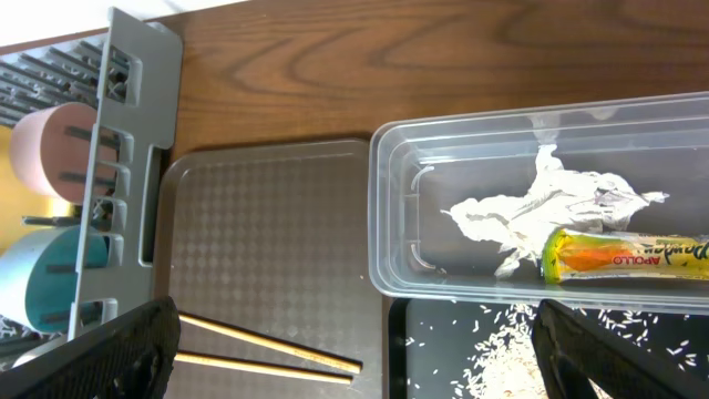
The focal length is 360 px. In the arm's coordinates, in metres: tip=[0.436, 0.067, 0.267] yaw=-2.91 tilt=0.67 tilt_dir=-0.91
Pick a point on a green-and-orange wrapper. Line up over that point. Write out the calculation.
Green-and-orange wrapper: at (616, 255)
Going straight down, the gripper lands at: (428, 285)
Gap right in the picture ≈ 0.140 m
Gap up in the picture ≈ 0.022 m
Picture right, in the arm's axes = (cos(yaw), sin(yaw)) = (cos(-2.91), sin(-2.91)) = (-0.973, -0.230)
Picture up, in the arm's axes = (-sin(yaw), cos(yaw)) = (0.230, -0.973)
Move = gap right * picture right + gap up * picture up = 0.140 * (-0.973, -0.230) + 0.022 * (0.230, -0.973) = (-0.131, -0.054) m
Goal = tip + move = (0.436, 0.067) + (-0.131, -0.054) = (0.305, 0.013) m
Distance to move = sqrt((-0.131)^2 + (-0.054)^2) = 0.142 m
Lined up before the move (within 0.02 m)? 0.142 >= 0.02, so no
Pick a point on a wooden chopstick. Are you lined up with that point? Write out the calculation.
Wooden chopstick: at (235, 333)
Going straight down, the gripper lands at: (428, 285)
Gap right in the picture ≈ -0.228 m
Gap up in the picture ≈ -0.064 m
Picture right, in the arm's axes = (cos(yaw), sin(yaw)) = (cos(-2.91), sin(-2.91)) = (-0.973, -0.230)
Picture up, in the arm's axes = (-sin(yaw), cos(yaw)) = (0.230, -0.973)
Move = gap right * picture right + gap up * picture up = -0.228 * (-0.973, -0.230) + (-0.064) * (0.230, -0.973) = (0.207, 0.115) m
Goal = tip + move = (0.436, 0.067) + (0.207, 0.115) = (0.643, 0.182) m
Distance to move = sqrt(0.207^2 + 0.115^2) = 0.237 m
Lined up (within 0.02 m)? 0.237 >= 0.02, so no
